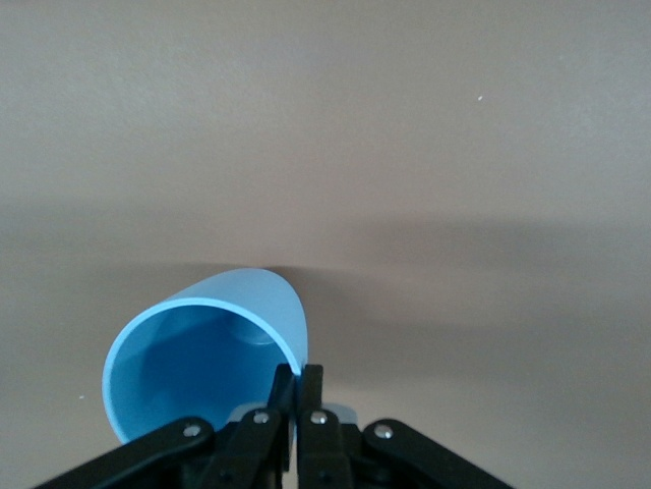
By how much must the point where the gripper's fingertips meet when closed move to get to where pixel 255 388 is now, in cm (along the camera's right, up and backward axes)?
(-3.1, -2.2, -6.1)

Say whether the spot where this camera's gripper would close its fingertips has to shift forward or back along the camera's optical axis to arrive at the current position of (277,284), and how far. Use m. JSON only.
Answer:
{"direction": "forward", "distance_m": 0.060}

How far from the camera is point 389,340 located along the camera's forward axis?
264mm

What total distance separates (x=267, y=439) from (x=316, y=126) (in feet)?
0.582

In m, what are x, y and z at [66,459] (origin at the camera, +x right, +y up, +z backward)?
(-0.199, -0.162, -0.296)

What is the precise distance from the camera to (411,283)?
25.4cm

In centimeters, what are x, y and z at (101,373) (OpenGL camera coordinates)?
(-16.2, -9.1, -27.8)

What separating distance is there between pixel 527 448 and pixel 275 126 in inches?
11.07

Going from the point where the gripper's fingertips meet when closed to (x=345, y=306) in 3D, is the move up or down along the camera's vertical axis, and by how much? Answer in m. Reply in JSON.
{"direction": "up", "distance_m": 0.020}

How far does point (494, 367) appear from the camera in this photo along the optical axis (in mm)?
265

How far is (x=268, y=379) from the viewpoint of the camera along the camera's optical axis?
0.766 feet

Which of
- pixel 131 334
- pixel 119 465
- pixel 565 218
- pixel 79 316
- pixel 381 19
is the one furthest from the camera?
pixel 79 316

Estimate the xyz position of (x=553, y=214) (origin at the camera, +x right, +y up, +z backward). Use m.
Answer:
(0.139, 0.019, -0.241)

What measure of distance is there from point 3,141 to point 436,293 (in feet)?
0.948

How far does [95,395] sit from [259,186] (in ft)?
0.644

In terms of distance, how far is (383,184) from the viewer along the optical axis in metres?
0.240

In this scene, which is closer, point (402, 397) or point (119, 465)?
point (119, 465)

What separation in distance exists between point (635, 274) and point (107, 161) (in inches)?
13.37

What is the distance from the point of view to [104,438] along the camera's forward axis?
0.953 ft

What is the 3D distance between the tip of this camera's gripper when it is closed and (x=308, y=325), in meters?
0.100

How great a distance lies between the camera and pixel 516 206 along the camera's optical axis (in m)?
0.240

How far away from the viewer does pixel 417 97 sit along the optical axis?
0.228 meters

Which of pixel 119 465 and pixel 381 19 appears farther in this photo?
pixel 381 19

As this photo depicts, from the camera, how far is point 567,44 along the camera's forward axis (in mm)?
219

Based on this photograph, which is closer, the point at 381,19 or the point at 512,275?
the point at 381,19

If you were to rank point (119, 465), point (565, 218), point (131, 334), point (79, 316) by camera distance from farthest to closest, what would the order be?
1. point (79, 316)
2. point (565, 218)
3. point (131, 334)
4. point (119, 465)

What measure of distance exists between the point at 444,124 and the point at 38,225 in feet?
0.869
